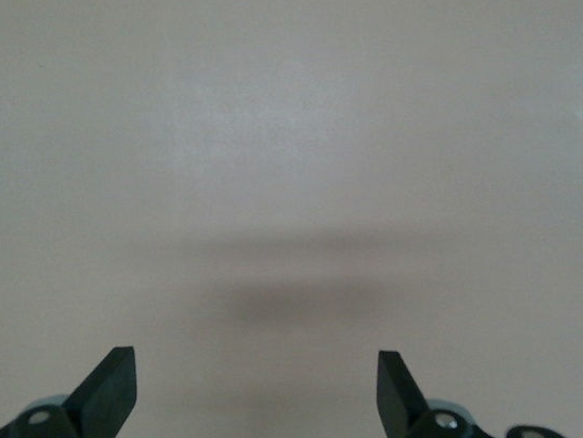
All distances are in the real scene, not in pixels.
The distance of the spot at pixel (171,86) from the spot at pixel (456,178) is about 400 mm.
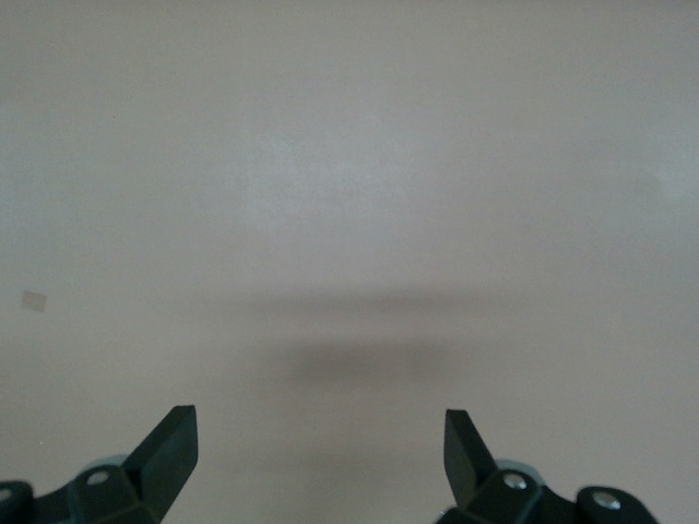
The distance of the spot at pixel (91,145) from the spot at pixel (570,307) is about 667 mm.
